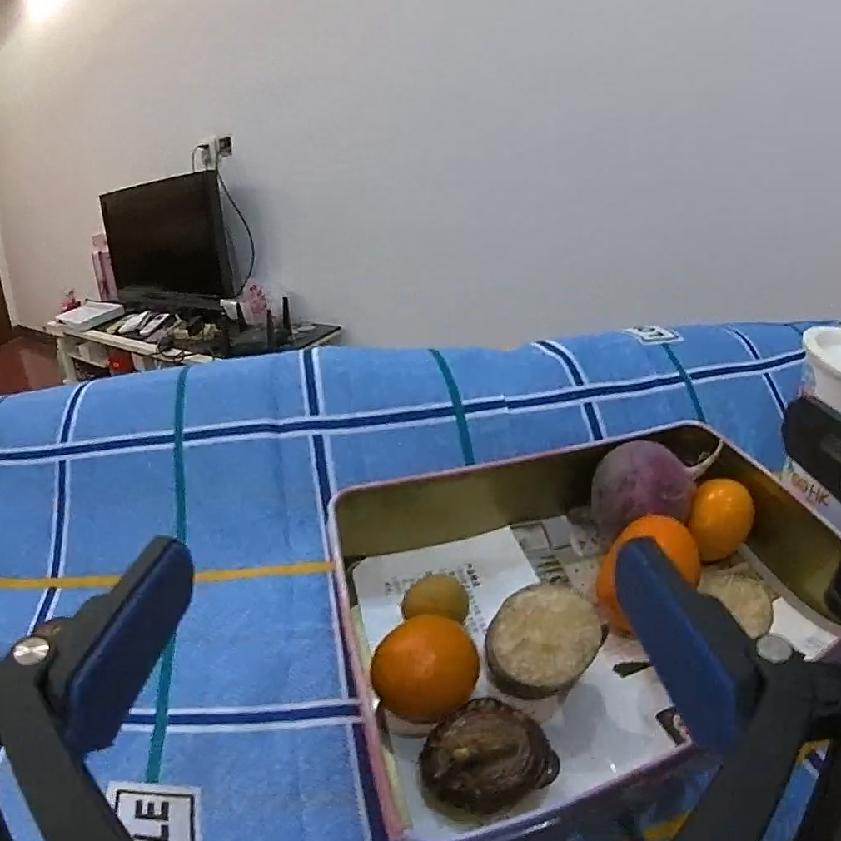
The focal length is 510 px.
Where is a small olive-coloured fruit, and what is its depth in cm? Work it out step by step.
Location: (437, 595)
Edges: (405, 594), (468, 600)
Size in the image = √((468 − 405)² + (600 − 594)²) = 63 px
Physical size ≈ 2.4 cm
Depth = focal length × physical size / size in the image = 510 × 2.4 / 63 = 19.4 cm
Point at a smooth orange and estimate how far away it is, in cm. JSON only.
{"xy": [724, 505], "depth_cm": 19.7}
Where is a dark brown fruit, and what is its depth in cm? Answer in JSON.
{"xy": [488, 753], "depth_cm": 12.1}
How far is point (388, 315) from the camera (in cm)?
145.4
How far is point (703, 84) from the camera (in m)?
0.787
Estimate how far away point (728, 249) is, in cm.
91.4
